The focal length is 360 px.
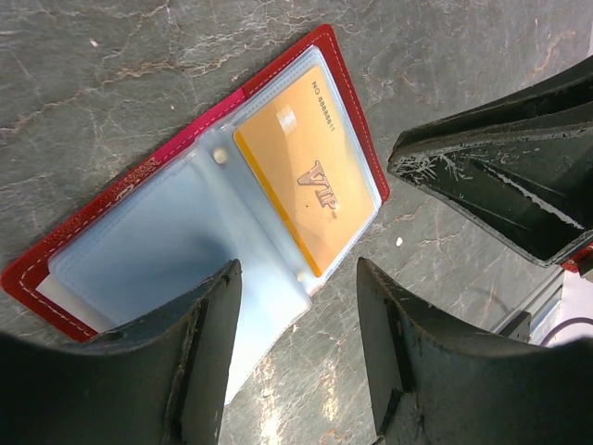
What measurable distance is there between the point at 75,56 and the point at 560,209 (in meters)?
0.18

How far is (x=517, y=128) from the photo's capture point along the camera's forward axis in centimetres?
13.8

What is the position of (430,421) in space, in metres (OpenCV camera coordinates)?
(0.024, 0.037, 0.067)

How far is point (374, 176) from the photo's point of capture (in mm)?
210

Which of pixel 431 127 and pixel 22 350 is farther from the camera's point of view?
pixel 431 127

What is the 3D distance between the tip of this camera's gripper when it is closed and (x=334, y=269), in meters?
0.05

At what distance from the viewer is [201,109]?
5.39 inches

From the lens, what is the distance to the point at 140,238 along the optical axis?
0.12m

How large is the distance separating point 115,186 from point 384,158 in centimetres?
15.2

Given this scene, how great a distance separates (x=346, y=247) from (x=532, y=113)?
10.3 centimetres

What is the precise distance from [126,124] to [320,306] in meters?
0.13

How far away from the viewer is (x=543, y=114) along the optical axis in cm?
14.6

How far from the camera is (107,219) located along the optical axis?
0.11 m

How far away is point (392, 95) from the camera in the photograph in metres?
0.21

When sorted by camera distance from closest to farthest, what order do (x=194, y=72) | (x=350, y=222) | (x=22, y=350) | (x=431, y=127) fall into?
(x=22, y=350) → (x=194, y=72) → (x=431, y=127) → (x=350, y=222)

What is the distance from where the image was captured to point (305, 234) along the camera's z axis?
0.559ft

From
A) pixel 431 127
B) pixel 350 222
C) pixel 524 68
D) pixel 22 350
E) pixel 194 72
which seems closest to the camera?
pixel 22 350

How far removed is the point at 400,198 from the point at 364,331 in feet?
0.43

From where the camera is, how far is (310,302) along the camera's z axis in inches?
7.67

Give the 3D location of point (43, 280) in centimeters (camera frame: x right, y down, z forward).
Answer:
(-7.9, 1.7, 10.9)

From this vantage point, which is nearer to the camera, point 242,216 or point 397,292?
point 397,292

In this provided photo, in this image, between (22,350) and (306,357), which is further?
(306,357)

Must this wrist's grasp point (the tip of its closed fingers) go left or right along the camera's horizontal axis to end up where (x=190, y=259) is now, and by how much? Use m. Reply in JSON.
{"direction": "left", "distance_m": 0.039}

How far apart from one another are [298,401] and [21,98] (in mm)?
185

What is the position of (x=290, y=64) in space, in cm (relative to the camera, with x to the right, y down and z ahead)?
(-0.5, -6.7, 15.2)

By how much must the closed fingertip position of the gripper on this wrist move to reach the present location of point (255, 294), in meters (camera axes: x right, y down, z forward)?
(-0.018, 0.011, 0.006)

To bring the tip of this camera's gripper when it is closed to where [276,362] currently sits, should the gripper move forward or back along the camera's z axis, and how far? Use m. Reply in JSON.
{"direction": "forward", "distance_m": 0.036}
